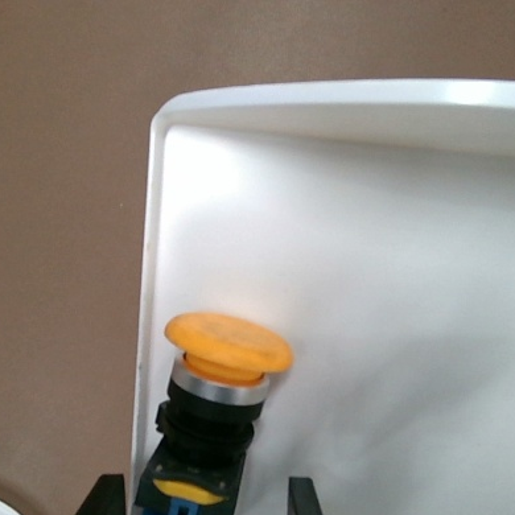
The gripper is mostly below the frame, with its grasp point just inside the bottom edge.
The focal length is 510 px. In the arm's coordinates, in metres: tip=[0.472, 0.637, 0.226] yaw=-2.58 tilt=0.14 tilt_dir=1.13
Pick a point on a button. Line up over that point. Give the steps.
Button: at (214, 383)
Where the gripper would land: (208, 504)
Error right in the picture ≈ 0.005 m
Error up in the picture ≈ 0.044 m
Picture right, in the arm's axes = (cos(yaw), sin(yaw)) = (cos(-2.58), sin(-2.58)) = (-0.846, -0.533)
Picture up, in the arm's axes = (-sin(yaw), cos(yaw)) = (0.533, -0.846)
Move = error right × picture right + error up × picture up = 0.005 × (-0.846, -0.533) + 0.044 × (0.533, -0.846) = (0.019, -0.040) m
Goal = tip + move = (0.472, 0.637) + (0.019, -0.040) = (0.491, 0.597) m
Distance to move = √(0.019² + (-0.040)²) = 0.044 m
Already lined up (within 0.02 m)? 0.044 ≥ 0.02, so no
